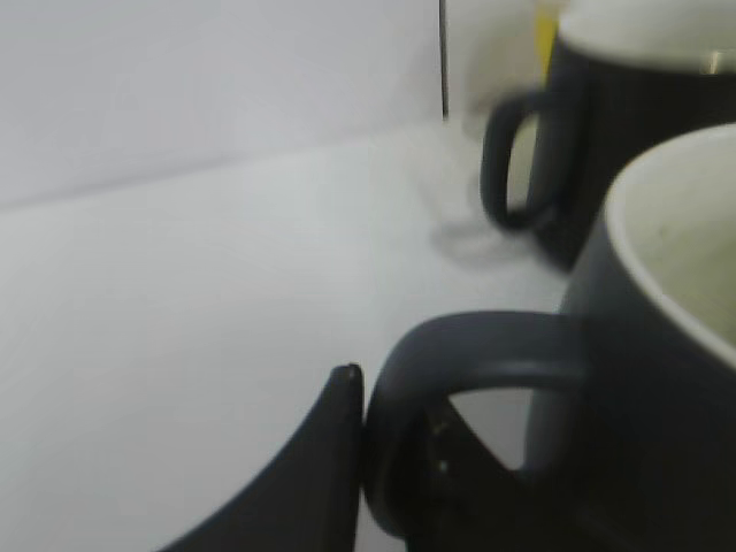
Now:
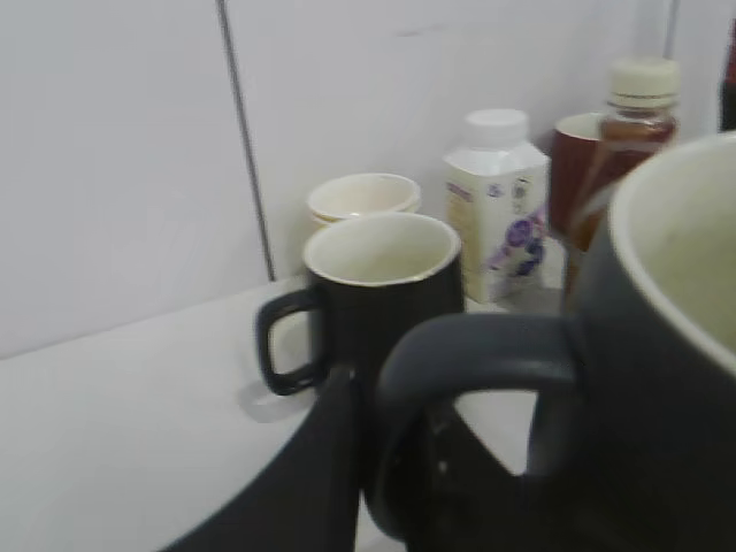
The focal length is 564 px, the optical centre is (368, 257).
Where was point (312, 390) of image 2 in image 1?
[529, 237]
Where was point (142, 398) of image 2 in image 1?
[312, 235]
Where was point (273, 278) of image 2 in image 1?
[446, 115]
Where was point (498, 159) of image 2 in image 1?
out of view
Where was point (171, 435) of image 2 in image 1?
[357, 277]
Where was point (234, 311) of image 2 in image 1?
[404, 147]
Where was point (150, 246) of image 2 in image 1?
[309, 58]
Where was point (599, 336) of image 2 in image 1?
on the gripper
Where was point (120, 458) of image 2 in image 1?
[298, 298]
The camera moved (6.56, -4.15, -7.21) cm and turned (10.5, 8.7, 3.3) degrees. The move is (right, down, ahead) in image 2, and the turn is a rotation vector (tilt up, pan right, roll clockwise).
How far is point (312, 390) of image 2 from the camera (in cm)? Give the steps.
Match in image 1: (529, 237)
Lens distortion: small
Without the rotation = (529, 237) rotated by (-10.5, -8.7, -3.3) degrees = (442, 333)
Shift in x = 442 − 312 = 130 px
Pixels from centre = 442 − 368 = 74 px
Depth = (focal length × move right − pixels from centre × move ahead) / shift = (564 × 6.56 − 74 × (-7.21)) / 130 = (3699.84 − (-533.54)) / 130 = 4233.38 / 130 = 32.6 cm
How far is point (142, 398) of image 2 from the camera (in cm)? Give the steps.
Match in image 1: (312, 235)
Lens distortion: small
Without the rotation = (312, 235) rotated by (-10.5, -8.7, -3.3) degrees = (224, 346)
Shift in x = 224 − 142 = 82 px
Pixels from centre = 224 − 368 = -144 px
Depth = (focal length × move right − pixels from centre × move ahead) / shift = (564 × 6.56 − (-144) × (-7.21)) / 82 = (3699.84 − 1038.24) / 82 = 2661.6 / 82 = 32.5 cm
